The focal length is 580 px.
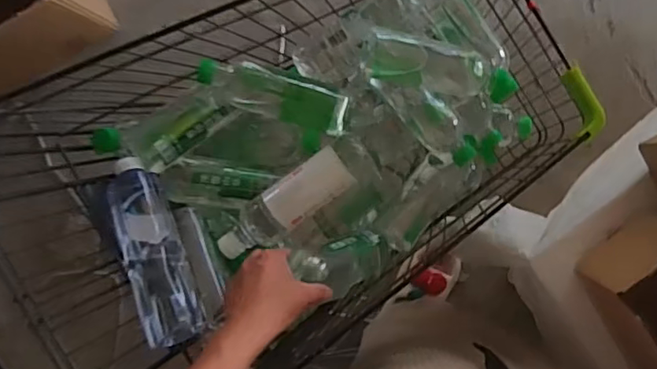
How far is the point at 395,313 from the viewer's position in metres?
1.288

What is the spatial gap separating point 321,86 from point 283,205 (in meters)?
0.173

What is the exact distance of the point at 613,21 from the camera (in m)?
1.354

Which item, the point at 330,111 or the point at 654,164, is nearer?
the point at 654,164

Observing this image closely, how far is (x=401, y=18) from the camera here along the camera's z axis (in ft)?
2.607

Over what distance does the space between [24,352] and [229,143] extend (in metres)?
0.369

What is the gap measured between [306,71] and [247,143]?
14.6 cm

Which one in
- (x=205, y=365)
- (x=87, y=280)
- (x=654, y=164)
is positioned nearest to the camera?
(x=205, y=365)

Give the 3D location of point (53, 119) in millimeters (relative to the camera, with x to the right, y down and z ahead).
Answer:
(-321, -80, 765)

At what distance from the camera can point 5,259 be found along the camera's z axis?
2.131ft

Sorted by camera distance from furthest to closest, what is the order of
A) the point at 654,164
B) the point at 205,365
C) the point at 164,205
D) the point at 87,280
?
the point at 164,205 > the point at 87,280 > the point at 654,164 > the point at 205,365

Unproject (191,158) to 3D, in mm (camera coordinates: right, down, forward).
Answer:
(-182, -38, 851)

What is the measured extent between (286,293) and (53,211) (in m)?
0.300

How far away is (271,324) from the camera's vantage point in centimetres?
57.1

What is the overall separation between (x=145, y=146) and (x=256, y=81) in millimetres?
167

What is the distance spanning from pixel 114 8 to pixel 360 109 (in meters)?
0.854

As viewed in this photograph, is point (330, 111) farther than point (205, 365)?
Yes

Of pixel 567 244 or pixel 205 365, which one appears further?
pixel 567 244

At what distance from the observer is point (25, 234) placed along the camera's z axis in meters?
0.684

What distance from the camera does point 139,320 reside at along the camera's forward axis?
716 mm

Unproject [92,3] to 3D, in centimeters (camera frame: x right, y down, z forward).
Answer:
(-52.1, -41.5, 141.4)

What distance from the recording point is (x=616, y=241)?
63.3 centimetres

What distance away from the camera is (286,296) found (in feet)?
2.007
